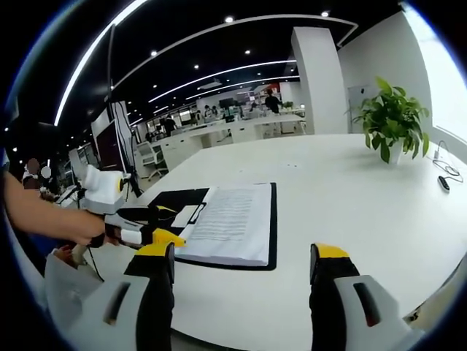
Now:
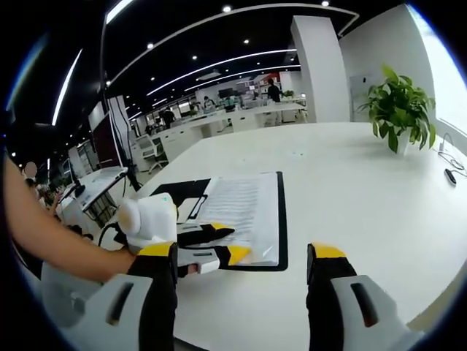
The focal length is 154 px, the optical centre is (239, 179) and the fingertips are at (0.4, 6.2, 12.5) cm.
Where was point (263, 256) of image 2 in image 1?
[254, 257]
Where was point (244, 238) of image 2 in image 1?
[238, 241]
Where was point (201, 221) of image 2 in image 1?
[199, 226]
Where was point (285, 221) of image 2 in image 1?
[276, 225]
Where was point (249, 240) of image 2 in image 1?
[243, 242]
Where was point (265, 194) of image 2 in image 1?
[258, 202]
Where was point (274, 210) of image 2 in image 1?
[266, 217]
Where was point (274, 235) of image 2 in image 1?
[265, 238]
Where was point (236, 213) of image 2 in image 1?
[232, 218]
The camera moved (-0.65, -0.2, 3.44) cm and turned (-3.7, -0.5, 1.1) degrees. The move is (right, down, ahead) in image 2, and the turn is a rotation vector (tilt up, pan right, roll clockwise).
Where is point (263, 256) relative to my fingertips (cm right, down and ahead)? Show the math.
In image 1: (254, 257)
Lens distortion: small
Corrected for the turn = (254, 257) rotated by (3.7, 0.5, -1.1) degrees = (256, 245)
Disparity in y = 245 - 256 = -11 px
Pixels from centre = 245 - 179 = 66 px
Depth = (focal length * move down - pixels from centre * move ahead) / disparity = (154 * (-0.2) - 66 * 3.44) / (-11) = (-30.8 - 227.04) / (-11) = -257.84 / (-11) = 23.4 cm
Right of the camera: about 4.0 cm
Down from the camera: about 12.9 cm
Offset = (right, down, depth) - fingertips = (4.0, 12.9, 23.4) - (0.4, 6.2, 12.5) = (3.6, 6.7, 10.9) cm
Between the fingers? no
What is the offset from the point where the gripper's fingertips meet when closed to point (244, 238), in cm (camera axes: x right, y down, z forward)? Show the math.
In image 1: (238, 241)
Lens distortion: small
Corrected for the turn = (238, 241) rotated by (3.7, 0.5, -1.1) degrees = (240, 230)
Disparity in y = 230 - 238 = -8 px, too small to triangulate
Estimated depth: about 26.7 cm
Right of the camera: about 0.9 cm
Down from the camera: about 10.9 cm
Offset = (right, down, depth) - fingertips = (0.9, 10.9, 26.7) - (0.4, 6.2, 12.5) = (0.5, 4.7, 14.2) cm
Between the fingers? no
